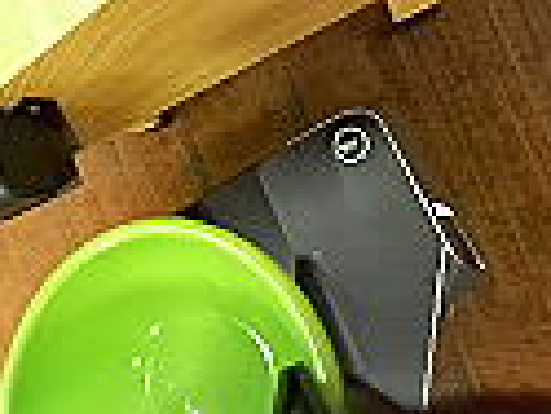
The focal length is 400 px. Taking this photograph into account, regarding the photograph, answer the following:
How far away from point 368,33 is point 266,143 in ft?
1.074

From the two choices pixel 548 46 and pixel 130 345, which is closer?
pixel 130 345

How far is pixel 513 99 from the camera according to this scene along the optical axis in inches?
29.76

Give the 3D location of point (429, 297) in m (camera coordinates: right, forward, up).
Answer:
(0.219, 0.579, -0.129)

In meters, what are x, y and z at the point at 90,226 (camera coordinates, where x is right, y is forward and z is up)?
(-0.624, 1.311, -0.067)

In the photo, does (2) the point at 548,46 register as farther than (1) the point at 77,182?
Yes

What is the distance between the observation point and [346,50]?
86.0 centimetres

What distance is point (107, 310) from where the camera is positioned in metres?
0.176

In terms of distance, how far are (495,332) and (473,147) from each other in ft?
1.234

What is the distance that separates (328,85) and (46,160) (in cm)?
74.6

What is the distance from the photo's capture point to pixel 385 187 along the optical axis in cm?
59.6

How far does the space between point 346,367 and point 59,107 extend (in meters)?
0.558

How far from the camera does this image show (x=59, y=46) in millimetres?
171

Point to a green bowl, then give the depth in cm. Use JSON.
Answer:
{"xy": [160, 332], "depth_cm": 18.6}

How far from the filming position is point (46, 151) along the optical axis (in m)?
0.231

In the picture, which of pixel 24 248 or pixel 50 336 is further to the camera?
pixel 24 248

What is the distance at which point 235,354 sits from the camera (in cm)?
18.0

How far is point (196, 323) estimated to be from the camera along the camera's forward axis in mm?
186
